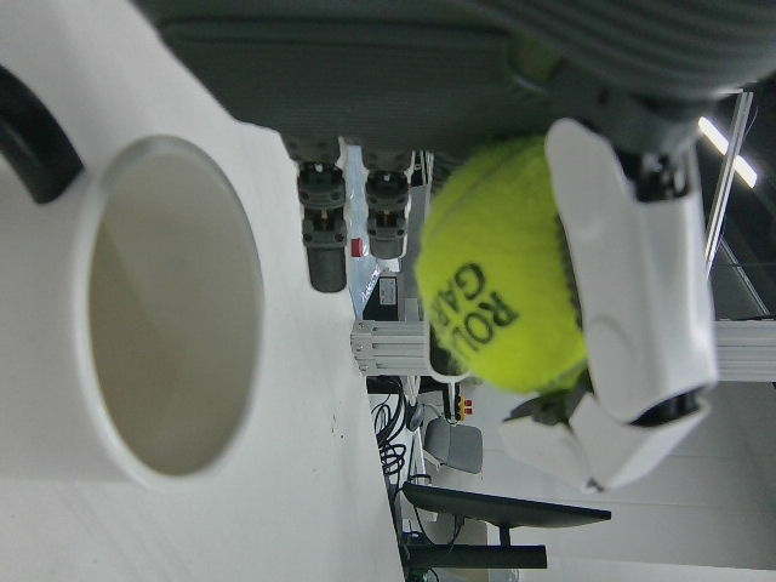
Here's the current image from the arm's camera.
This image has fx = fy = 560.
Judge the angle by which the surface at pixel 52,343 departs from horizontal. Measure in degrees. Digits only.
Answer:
87
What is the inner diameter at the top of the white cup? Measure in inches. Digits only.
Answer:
3.6
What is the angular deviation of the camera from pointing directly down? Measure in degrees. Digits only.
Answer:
79
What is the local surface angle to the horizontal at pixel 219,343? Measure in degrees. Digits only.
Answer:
84
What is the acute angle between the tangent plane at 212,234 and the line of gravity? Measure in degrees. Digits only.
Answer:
7
